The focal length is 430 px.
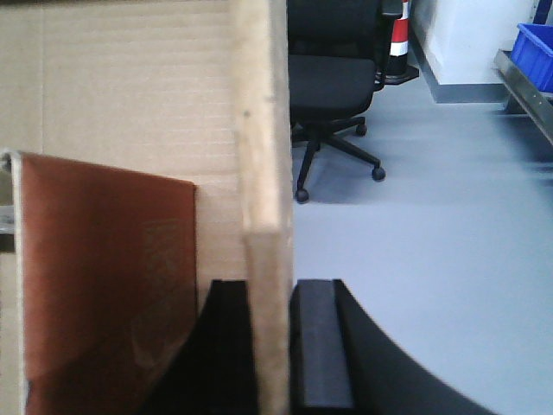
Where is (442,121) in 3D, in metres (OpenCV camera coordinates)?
(0.812, -0.351, 2.093)

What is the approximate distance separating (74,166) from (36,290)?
3.9cm

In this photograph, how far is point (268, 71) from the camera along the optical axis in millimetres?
78

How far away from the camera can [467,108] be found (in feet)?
7.114

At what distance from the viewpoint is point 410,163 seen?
1855 millimetres

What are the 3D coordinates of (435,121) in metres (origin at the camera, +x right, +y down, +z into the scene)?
(0.779, -0.351, 2.094)

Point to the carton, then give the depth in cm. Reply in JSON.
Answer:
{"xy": [104, 259], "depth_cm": 15.9}

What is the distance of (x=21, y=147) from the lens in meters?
0.281

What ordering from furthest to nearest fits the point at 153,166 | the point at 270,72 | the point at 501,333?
the point at 501,333
the point at 153,166
the point at 270,72

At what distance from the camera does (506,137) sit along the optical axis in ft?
6.423

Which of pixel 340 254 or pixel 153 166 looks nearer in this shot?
pixel 153 166

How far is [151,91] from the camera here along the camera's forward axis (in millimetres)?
273

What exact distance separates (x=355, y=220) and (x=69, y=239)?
1529 millimetres

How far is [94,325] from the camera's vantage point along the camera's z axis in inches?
6.11

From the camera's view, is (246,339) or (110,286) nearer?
(246,339)

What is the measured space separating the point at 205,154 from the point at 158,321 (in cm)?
10.8

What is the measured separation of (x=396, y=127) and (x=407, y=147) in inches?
6.82

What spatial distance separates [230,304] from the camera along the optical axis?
0.099 meters
